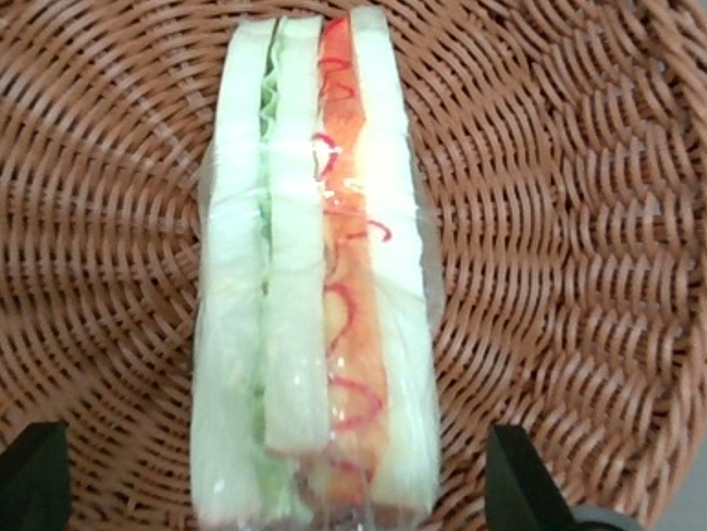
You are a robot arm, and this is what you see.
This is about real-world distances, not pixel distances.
### What is the Euclidean distance between the spot at (46, 157) and the spot at (142, 26)?
5.3 centimeters

### what depth is the spot at (129, 342) at
23.9 centimeters

### What's the z-distance of the spot at (89, 469) from the camera?
24.1 centimeters

### Along the viewing direction, how far away is the spot at (617, 364)?
23.6 centimeters

### Tell me the distance between the camera and the spot at (551, 509).
12.0 centimeters

### Is the spot at (223, 50) out past 50 centimeters from the camera?
no

### Distance between the spot at (223, 50) and the spot at (89, 469) please
14.7 centimeters

### what depth is the spot at (46, 157) at
22.8 centimeters

